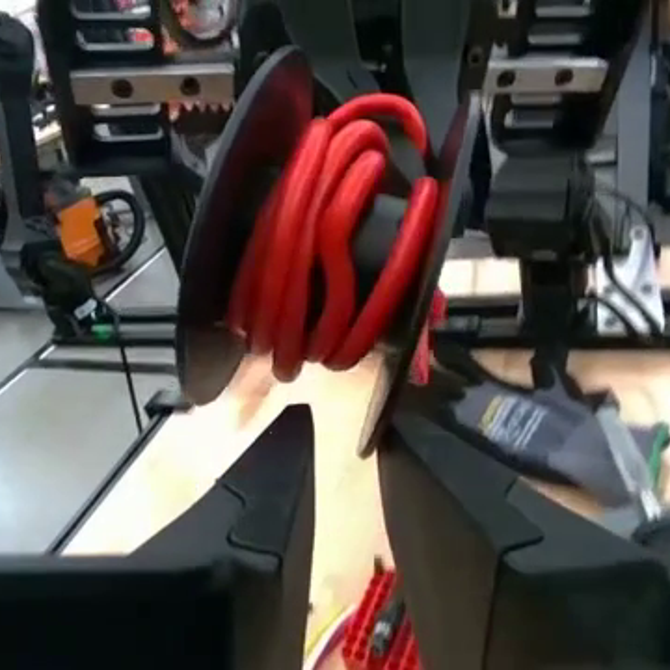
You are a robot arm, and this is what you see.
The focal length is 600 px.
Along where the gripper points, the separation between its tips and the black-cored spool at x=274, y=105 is 1 centimeter.
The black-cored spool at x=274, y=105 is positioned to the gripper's left.
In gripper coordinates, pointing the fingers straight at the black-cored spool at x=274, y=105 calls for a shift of 1 centimeter left and 6 centimeters up.
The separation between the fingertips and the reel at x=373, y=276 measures 3 centimeters.
